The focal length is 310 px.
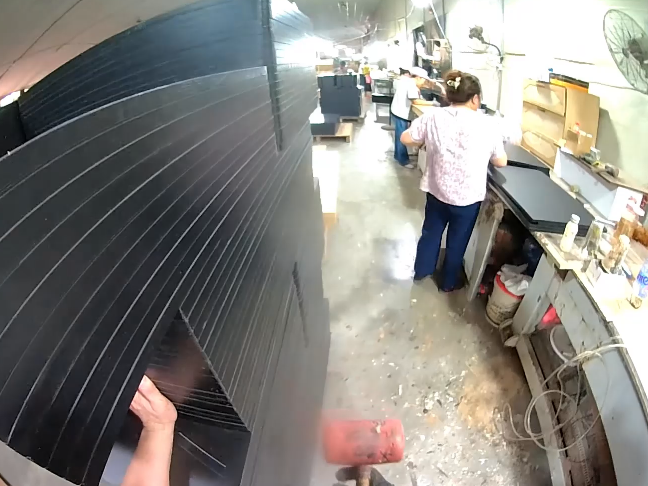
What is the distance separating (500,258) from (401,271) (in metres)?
0.74

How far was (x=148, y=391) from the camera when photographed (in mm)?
312

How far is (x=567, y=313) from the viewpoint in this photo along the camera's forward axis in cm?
102.4

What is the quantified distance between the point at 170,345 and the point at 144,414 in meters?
0.11

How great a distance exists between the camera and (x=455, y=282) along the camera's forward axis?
192.4 cm

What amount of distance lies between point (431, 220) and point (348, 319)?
801 millimetres

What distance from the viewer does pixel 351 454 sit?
31.1 cm

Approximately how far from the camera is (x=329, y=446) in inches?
12.69

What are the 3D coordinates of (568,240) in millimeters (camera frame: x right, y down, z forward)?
(1005, -35, 964)

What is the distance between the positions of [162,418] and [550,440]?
165.5cm

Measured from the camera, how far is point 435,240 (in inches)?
74.89

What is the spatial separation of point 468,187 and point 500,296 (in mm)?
692

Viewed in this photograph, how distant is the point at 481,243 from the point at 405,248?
2.320 ft

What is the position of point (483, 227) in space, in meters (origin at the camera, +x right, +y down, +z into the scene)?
(0.961, -0.107, 1.666)

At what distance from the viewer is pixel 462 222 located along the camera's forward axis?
171.3 centimetres

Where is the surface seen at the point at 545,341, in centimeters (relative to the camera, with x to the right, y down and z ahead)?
(125.1, 52.1, 131.8)

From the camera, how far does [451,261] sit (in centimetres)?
188.8

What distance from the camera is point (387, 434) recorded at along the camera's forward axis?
1.060 feet
